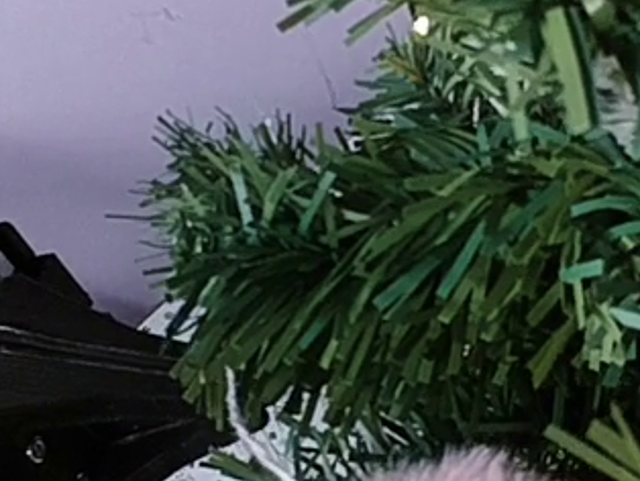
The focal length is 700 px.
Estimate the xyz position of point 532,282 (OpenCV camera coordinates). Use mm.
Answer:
(30, 6, 95)

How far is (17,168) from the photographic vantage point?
63.8cm

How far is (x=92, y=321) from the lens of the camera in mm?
173

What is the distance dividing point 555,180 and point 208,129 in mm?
637

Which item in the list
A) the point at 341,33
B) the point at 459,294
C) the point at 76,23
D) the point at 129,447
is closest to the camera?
the point at 459,294

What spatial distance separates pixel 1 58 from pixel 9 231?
0.448m

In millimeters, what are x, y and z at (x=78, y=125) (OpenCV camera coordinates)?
(-235, -111, 643)

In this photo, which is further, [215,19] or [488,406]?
[215,19]

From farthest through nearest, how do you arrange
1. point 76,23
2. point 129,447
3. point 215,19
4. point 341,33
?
point 341,33
point 215,19
point 76,23
point 129,447

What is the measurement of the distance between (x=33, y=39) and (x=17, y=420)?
51.8 cm

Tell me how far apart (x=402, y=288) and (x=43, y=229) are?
65.3 centimetres

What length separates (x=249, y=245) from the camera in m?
0.113

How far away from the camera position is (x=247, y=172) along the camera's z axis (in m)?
0.116

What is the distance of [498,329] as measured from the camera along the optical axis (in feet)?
0.325

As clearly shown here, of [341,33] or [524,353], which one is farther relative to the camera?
[341,33]

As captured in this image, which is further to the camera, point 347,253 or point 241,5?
point 241,5

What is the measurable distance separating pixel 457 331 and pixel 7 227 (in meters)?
0.164

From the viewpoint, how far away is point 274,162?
0.117m

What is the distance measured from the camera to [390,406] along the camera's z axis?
0.110 meters

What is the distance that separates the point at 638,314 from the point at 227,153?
0.246 feet

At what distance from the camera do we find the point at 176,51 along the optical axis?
0.647m

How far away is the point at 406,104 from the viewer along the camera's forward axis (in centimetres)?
12.9

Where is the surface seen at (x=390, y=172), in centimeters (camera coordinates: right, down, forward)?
(1.1, -1.1, 11.0)
